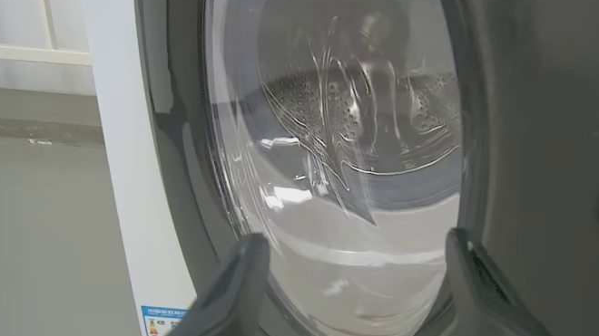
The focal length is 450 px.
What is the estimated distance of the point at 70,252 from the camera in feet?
2.93

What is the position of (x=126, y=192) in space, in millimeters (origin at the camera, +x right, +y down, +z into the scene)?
(-186, 28, 519)

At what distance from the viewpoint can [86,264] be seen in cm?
86.1

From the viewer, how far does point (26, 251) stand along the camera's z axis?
893mm

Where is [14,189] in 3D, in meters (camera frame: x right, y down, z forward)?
(-0.632, 0.050, 1.091)

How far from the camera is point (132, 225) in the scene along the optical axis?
0.54 m

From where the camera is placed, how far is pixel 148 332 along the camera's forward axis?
62.0cm

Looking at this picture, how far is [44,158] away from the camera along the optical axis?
4.044ft

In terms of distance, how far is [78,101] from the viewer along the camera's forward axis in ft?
4.41

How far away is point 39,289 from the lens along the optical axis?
2.626 feet

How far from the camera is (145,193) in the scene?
0.52m

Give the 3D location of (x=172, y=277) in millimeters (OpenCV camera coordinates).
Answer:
(-150, 133, 565)
